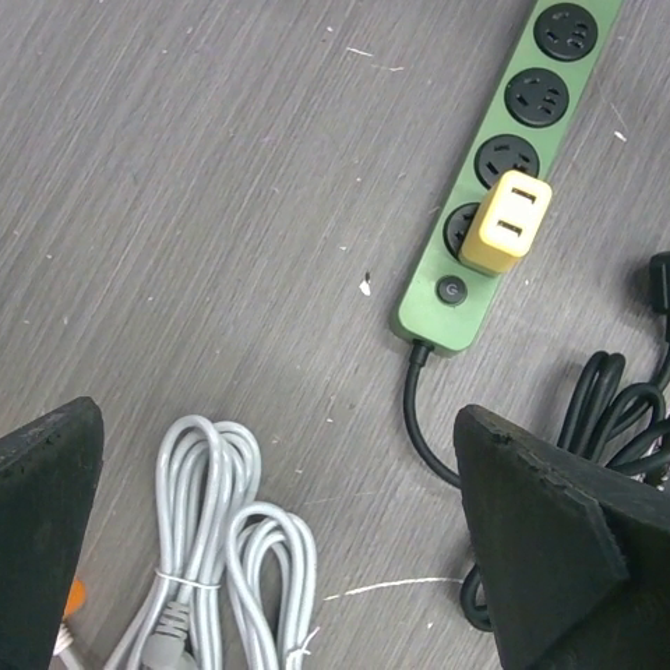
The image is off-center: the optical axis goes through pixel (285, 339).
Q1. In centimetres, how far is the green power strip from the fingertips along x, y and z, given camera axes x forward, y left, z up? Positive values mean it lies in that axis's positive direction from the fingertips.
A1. (18.1, -9.2, 4.1)

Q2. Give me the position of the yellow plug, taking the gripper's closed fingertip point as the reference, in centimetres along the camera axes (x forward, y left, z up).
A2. (13.9, -11.0, 7.7)

